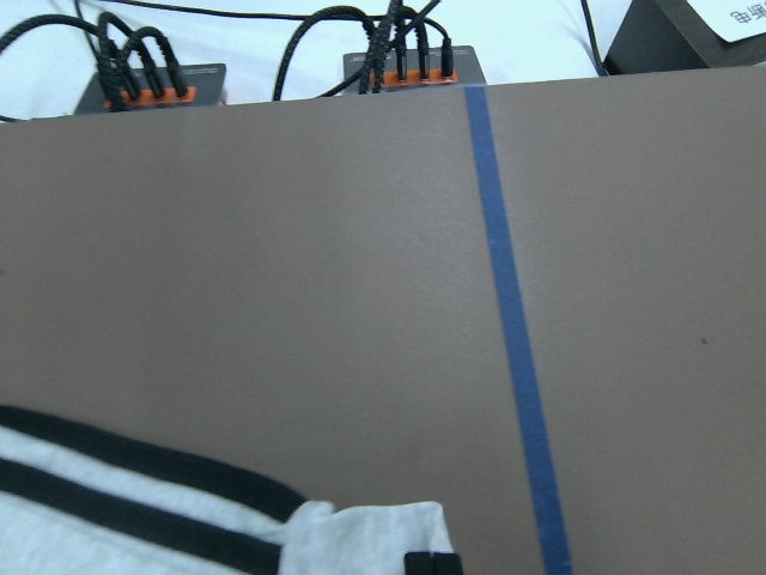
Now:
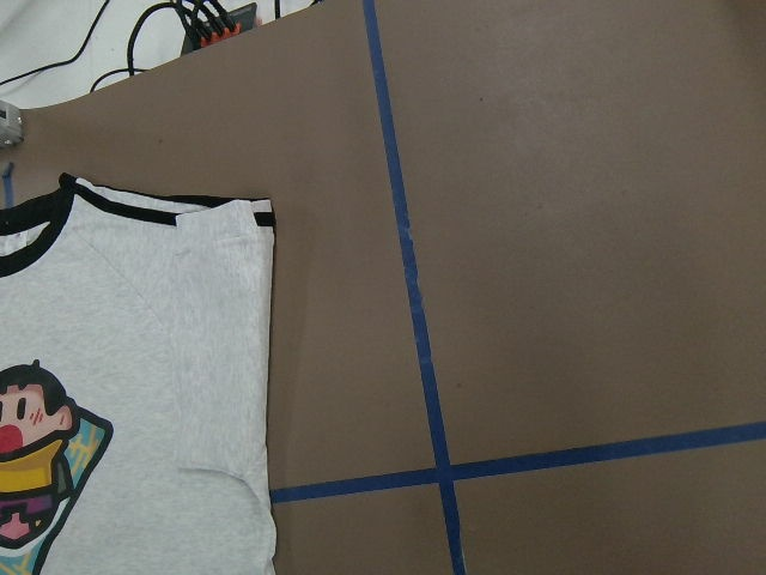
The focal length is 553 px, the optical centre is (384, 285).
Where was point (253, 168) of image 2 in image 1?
[208, 377]
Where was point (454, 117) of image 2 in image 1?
[651, 364]
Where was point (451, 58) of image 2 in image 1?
[636, 248]
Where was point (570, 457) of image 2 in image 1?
out of view
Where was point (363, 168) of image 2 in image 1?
[462, 430]
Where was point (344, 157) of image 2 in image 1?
[420, 397]
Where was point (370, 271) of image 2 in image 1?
out of view
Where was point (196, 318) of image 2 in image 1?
out of view
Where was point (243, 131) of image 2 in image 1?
[198, 291]
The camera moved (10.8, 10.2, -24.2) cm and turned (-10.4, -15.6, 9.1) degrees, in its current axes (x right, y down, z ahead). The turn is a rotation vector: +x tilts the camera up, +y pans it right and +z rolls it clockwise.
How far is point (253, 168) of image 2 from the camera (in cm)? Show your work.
In image 1: (208, 377)
Lens distortion: small
Without the rotation = (208, 377) rotated by (10.4, 15.6, -9.1) degrees = (373, 287)
Shift in x = 373 - 253 = 120 px
Pixels from centre = 373 - 384 = -11 px
Depth = (focal length * move right - pixels from centre * move ahead) / shift = (553 * 10.8 - (-11) * (-24.2)) / 120 = (5972.4 - 266.2) / 120 = 5706.2 / 120 = 47.6 cm
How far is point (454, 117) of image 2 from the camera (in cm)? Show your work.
In image 1: (651, 364)
Lens distortion: small
Without the rotation = (651, 364) rotated by (10.4, 15.6, -9.1) degrees = (873, 203)
Shift in x = 873 - 454 = 419 px
Pixels from centre = 873 - 384 = 489 px
Depth = (focal length * move right - pixels from centre * move ahead) / shift = (553 * 10.8 - 489 * (-24.2)) / 419 = (5972.4 - (-11833.8)) / 419 = 17806.2 / 419 = 42.5 cm
